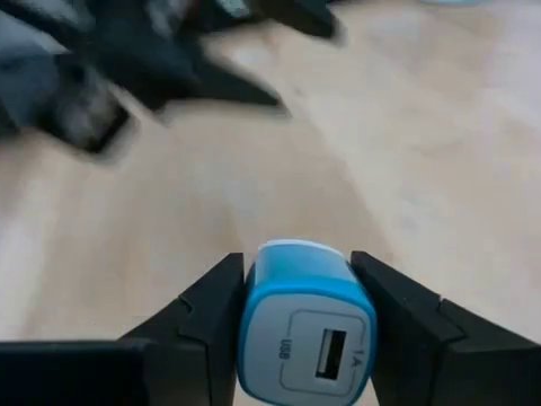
Given point 228,126 and point 437,152, return the one farther from the camera. Answer: Point 228,126
Camera-to-point 98,312 range? Roughly is fine. Answer: 19 centimetres
Which is the more faraway one, point 62,46 or point 290,111? Answer: Point 290,111
How far apart, point to point, are point 290,111 and point 437,152? Roughly is fine. Answer: 13 centimetres
